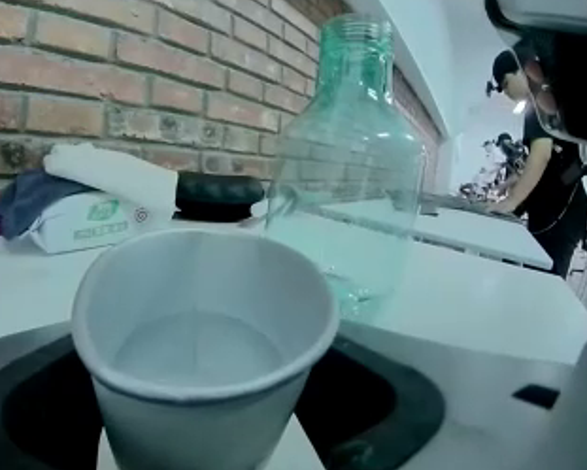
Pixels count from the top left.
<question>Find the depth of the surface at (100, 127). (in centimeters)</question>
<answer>30.5 centimeters</answer>
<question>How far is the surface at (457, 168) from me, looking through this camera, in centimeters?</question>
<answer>381.0 centimeters</answer>
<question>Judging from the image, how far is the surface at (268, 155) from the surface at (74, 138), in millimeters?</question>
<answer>437 millimeters</answer>
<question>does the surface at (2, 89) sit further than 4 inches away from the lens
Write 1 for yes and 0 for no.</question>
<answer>1</answer>
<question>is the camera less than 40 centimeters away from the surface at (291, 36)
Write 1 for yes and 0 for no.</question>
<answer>0</answer>
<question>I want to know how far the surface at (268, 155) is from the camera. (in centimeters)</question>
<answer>64.7 centimeters</answer>
